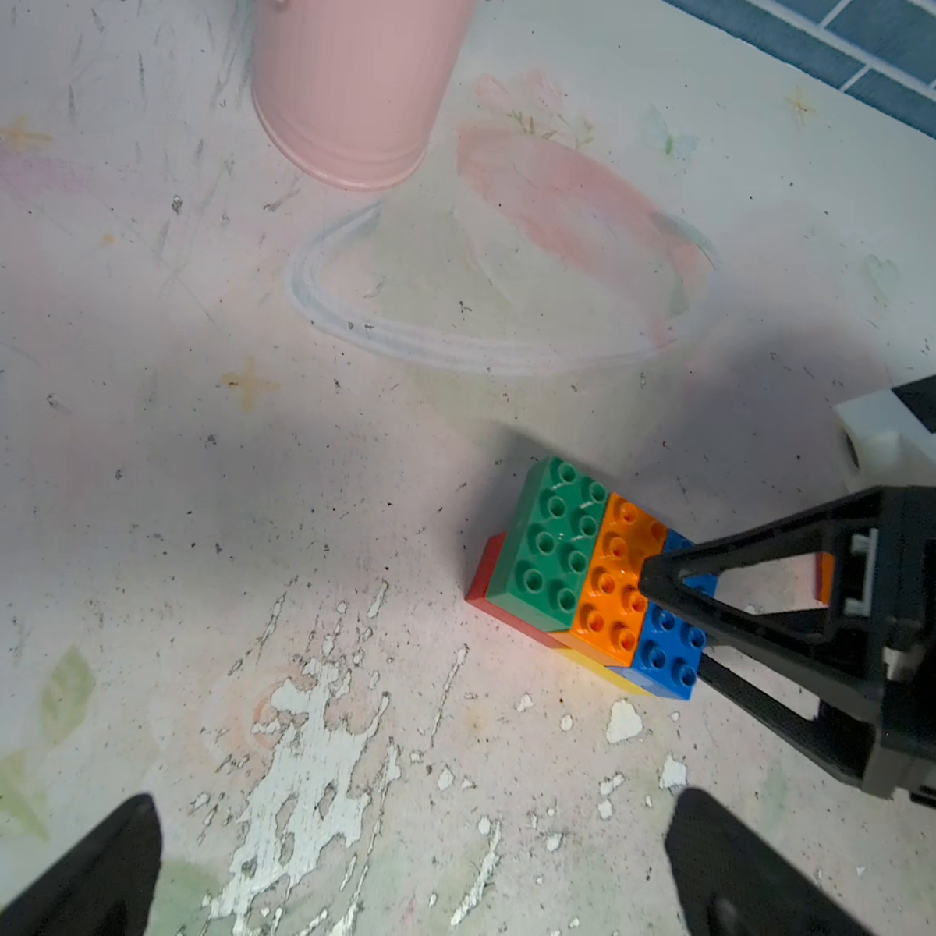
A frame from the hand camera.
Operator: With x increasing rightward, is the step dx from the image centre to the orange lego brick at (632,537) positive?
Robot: yes
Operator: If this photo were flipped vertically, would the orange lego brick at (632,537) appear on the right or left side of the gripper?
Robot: right
